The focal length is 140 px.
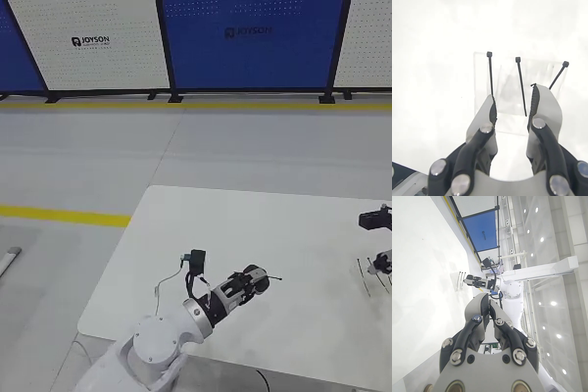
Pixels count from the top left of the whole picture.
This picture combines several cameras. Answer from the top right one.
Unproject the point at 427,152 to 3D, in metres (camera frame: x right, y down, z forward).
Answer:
(-0.112, 0.103, 0.266)

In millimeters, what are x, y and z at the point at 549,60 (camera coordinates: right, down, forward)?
(74, -46, 143)

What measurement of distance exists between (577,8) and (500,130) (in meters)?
0.181

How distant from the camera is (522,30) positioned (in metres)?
0.140

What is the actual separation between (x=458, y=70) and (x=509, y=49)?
0.242ft

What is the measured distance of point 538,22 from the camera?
0.132 meters

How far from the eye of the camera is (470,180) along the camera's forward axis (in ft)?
0.216

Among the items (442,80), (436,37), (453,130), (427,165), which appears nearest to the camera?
(436,37)

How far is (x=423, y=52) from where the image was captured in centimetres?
18.5

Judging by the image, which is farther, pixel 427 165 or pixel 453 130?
pixel 427 165

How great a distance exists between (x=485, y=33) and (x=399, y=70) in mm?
138

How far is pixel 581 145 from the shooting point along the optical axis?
0.573ft

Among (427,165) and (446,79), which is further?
(427,165)

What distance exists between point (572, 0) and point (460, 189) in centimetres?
18.0

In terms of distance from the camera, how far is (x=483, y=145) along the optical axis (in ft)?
0.233

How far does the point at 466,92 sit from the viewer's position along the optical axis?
0.629ft

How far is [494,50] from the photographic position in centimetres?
15.8

